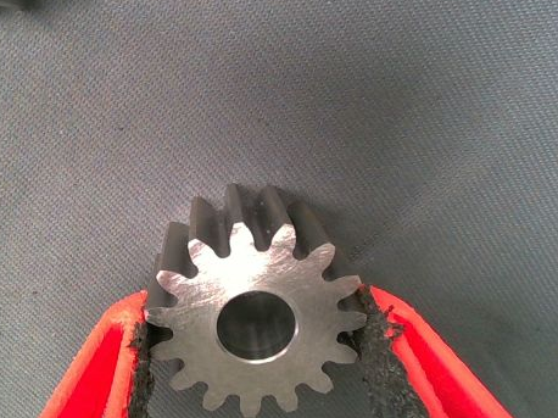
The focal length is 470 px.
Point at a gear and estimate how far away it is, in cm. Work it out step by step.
Position in the image: (255, 319)
Endpoints: (156, 282), (364, 322)
Span in pixels = sqrt((364 - 156)**2 + (322 - 282)**2) = 212 px
True span ~ 3.9 cm
Distance = focal length * true span / span in pixels = 470 * 3.9 / 212 = 8.6 cm
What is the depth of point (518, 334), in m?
0.12
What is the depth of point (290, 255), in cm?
8.1
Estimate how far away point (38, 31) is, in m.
0.09
